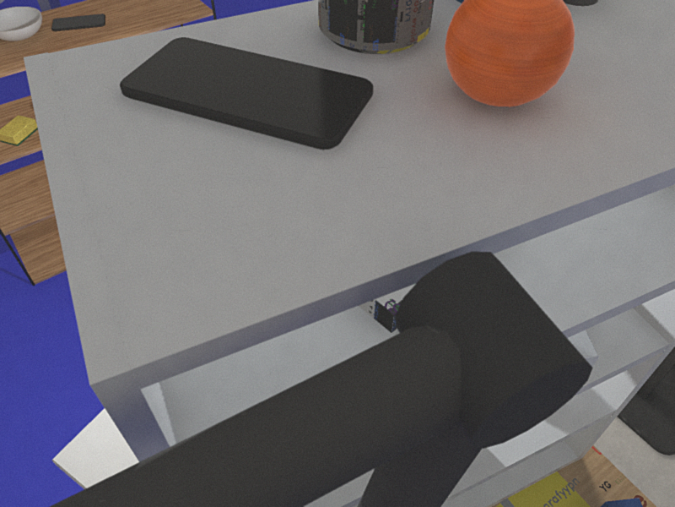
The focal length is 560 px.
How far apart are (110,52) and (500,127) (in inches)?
11.21

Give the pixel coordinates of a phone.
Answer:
[251,91]

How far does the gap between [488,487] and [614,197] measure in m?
0.61

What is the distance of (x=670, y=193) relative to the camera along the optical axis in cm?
54.7

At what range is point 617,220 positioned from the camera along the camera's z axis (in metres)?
0.52

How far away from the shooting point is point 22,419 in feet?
5.54

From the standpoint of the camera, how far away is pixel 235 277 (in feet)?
0.89

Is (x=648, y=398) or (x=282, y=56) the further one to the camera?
(x=648, y=398)

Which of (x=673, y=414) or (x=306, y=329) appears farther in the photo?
(x=673, y=414)

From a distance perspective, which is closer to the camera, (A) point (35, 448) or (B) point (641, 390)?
(B) point (641, 390)

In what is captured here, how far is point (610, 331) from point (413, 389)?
0.49 m

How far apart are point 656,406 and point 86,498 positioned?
939 millimetres

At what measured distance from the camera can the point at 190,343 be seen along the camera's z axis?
0.811 feet

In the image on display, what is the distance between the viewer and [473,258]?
244 millimetres

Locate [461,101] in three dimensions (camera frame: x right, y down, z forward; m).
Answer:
(0.082, -0.101, 0.375)

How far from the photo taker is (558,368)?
0.21 meters

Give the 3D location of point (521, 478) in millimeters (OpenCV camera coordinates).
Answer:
(269, 328, 821)

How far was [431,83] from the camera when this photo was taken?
0.39m
